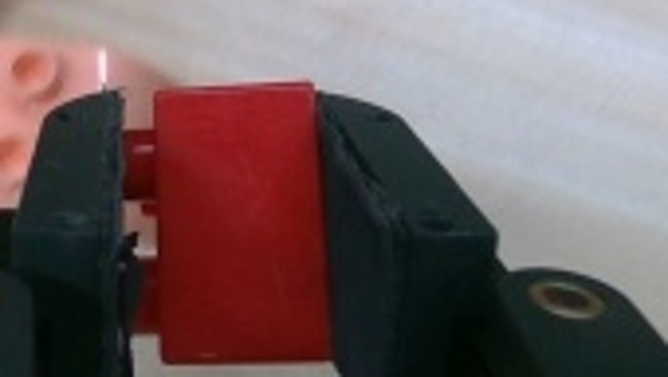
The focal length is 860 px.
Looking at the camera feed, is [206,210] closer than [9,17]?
Yes

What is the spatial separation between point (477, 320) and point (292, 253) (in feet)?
0.08

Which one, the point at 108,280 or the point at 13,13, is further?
the point at 13,13

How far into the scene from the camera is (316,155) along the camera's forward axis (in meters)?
0.10

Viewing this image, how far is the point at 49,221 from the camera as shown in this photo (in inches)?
2.96

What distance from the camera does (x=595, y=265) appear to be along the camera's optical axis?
0.17m

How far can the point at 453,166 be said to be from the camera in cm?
17.0

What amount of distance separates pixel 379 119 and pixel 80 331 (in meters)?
0.05

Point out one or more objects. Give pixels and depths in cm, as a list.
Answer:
- red brick (241, 217): 10.1 cm

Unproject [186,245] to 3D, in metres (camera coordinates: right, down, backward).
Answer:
(-0.017, 0.007, -0.099)

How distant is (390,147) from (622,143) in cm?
9.3

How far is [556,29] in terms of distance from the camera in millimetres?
179

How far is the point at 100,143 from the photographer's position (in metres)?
0.09

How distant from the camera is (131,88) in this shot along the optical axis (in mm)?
152

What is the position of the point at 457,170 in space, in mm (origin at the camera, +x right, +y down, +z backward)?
(22, -4, -170)

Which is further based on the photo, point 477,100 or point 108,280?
point 477,100

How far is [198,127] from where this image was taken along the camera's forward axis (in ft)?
0.34
